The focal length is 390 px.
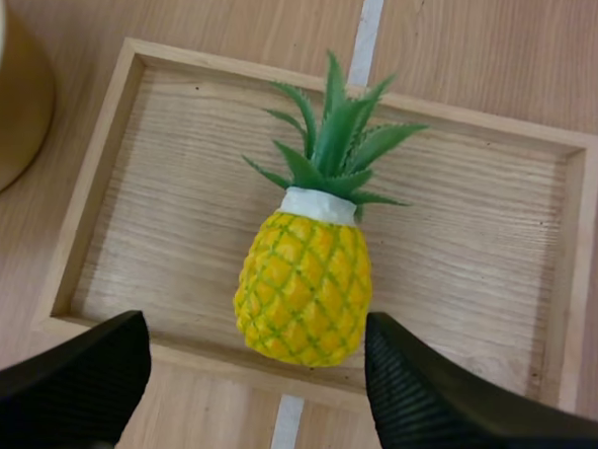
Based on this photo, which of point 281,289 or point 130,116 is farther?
point 130,116

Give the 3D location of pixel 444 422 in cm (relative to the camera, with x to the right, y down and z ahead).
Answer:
(2.4, 3.3, 6.5)

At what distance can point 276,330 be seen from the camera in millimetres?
152

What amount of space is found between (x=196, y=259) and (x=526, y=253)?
175mm

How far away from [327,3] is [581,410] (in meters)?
0.269

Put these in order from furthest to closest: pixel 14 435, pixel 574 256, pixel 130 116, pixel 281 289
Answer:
pixel 130 116 → pixel 574 256 → pixel 281 289 → pixel 14 435

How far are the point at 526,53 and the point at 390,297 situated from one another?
169 millimetres

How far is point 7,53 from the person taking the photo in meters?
0.176

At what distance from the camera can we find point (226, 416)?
0.672 feet

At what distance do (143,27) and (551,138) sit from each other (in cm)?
24.4

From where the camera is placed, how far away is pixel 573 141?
0.200 meters

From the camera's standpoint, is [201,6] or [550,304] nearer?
[550,304]

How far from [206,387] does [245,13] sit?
0.220 m

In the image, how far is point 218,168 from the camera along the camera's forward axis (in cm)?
21.6

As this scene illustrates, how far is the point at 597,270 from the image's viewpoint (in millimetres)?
212

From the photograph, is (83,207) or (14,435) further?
(83,207)

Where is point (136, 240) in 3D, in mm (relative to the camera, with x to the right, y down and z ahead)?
(-88, 9, 211)

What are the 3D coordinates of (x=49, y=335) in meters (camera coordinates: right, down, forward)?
(-0.137, 0.061, 0.214)

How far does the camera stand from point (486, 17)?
23.6 cm

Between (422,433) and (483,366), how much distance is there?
0.488ft

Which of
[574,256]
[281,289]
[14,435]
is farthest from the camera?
[574,256]

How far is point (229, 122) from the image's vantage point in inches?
8.67

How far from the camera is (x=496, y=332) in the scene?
0.659ft
